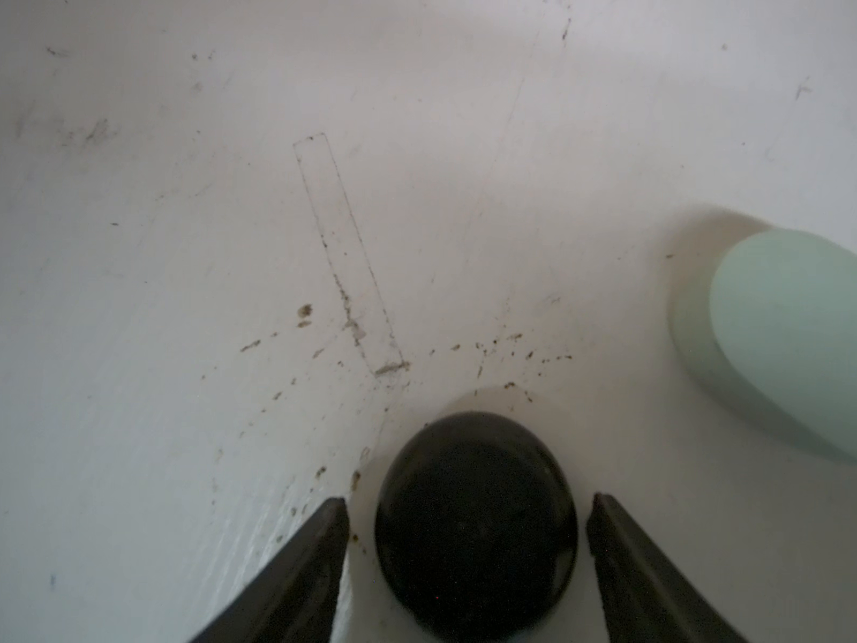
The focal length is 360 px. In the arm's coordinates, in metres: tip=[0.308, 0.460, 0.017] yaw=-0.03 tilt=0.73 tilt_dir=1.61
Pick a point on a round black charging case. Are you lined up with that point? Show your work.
Round black charging case: at (476, 529)
Where the gripper would land, going straight down: (465, 517)
Error right in the picture ≈ 0.004 m
Error up in the picture ≈ 0.000 m
Picture right, in the arm's axes = (cos(yaw), sin(yaw)) = (cos(-0.03), sin(-0.03)) = (1.000, -0.030)
Picture up, in the arm's axes = (-sin(yaw), cos(yaw)) = (0.030, 1.000)
Move = error right · picture right + error up · picture up = 0.004 · (1.000, -0.030) + 0.000 · (0.030, 1.000) = (0.004, 0.000) m
New position = tip + move = (0.308, 0.460) + (0.004, 0.000) = (0.312, 0.460) m
Distance to move = √(0.004² + 0.000²) = 0.004 m
Lined up (within 0.02 m)? 0.004 < 0.02, so yes
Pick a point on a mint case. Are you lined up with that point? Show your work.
Mint case: at (833, 344)
Where the gripper would land, going straight down: (465, 517)
Error right in the picture ≈ 0.085 m
Error up in the picture ≈ 0.038 m
Picture right, in the arm's axes = (cos(yaw), sin(yaw)) = (cos(-0.03), sin(-0.03)) = (1.000, -0.030)
Picture up, in the arm's axes = (-sin(yaw), cos(yaw)) = (0.030, 1.000)
Move = error right · picture right + error up · picture up = 0.085 · (1.000, -0.030) + 0.038 · (0.030, 1.000) = (0.086, 0.035) m
New position = tip + move = (0.308, 0.460) + (0.086, 0.035) = (0.394, 0.495) m
Distance to move = √(0.086² + 0.035²) = 0.093 m
Lined up (within 0.02 m)? 0.093 ≥ 0.02, so no
